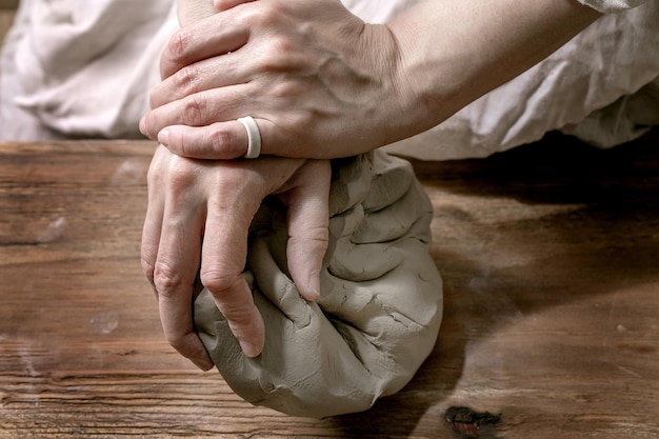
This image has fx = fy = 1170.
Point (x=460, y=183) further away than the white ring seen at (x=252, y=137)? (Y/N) Y
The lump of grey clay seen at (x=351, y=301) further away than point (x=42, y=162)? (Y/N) N
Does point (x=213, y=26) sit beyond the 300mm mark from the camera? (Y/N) Y
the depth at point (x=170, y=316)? Maybe 0.587m.
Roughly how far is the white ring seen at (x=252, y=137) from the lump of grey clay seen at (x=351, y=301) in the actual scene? It comes to 0.109m.
